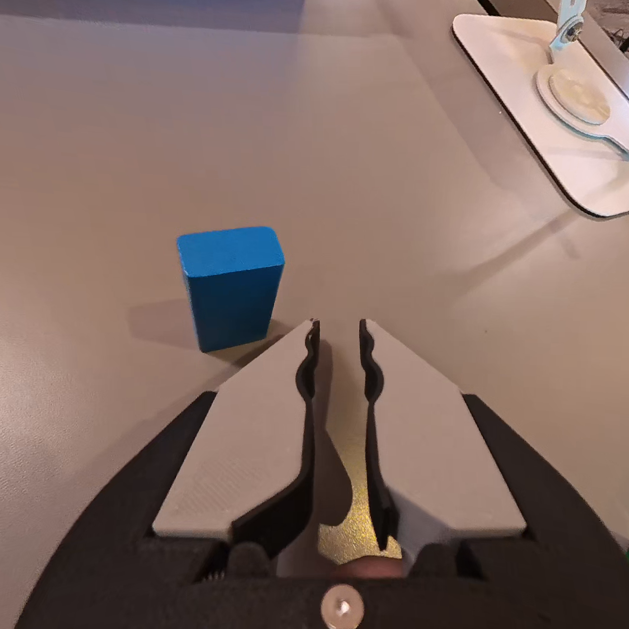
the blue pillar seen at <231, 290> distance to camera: 5 inches
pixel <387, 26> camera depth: 13 inches
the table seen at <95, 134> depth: 8 inches
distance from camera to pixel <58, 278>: 6 inches
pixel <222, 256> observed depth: 4 inches
